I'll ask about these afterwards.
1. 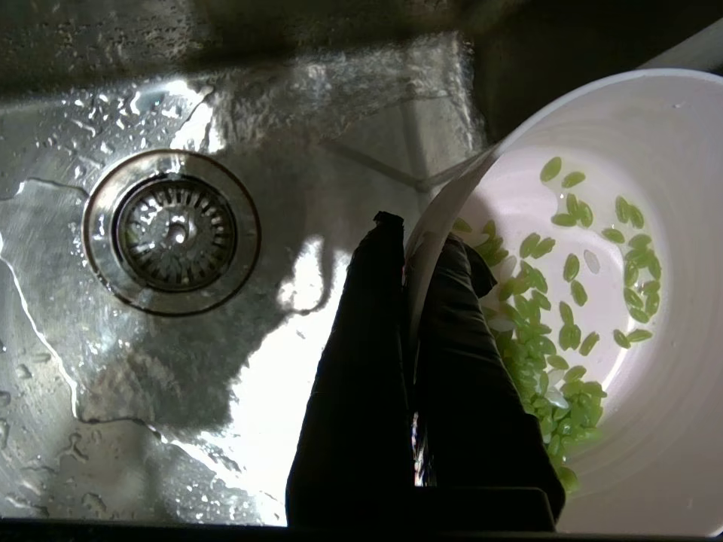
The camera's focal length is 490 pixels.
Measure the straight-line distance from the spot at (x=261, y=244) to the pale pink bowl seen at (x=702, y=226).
27.1 centimetres

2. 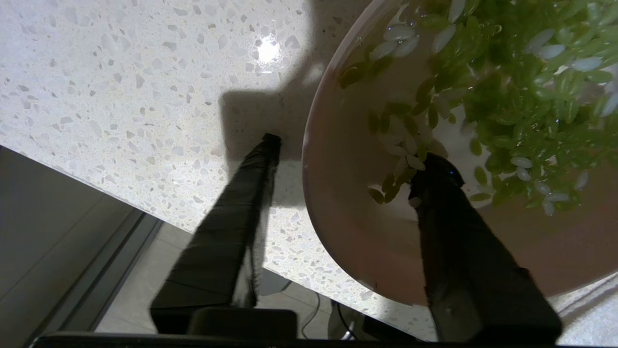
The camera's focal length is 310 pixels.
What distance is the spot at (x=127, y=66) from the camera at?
11.8 centimetres

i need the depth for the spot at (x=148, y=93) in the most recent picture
12.3 centimetres

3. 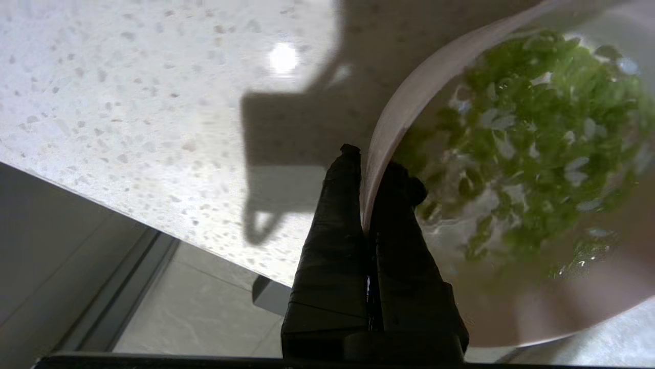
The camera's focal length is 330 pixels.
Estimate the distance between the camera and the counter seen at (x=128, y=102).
12.8 centimetres

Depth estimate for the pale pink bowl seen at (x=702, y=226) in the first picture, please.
17.4 centimetres

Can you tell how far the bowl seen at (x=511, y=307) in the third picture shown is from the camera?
15.9 centimetres

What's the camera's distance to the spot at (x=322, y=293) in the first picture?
37.9 centimetres

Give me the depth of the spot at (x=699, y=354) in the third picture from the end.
17.8 centimetres

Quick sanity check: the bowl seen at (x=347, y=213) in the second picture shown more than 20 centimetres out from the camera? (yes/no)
No

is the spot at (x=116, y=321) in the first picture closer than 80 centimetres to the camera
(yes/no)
Yes

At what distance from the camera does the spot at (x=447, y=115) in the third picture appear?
13.2 centimetres

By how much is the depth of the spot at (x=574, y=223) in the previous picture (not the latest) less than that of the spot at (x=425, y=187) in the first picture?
25.9 centimetres

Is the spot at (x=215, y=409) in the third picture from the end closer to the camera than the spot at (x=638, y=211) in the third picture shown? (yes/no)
No

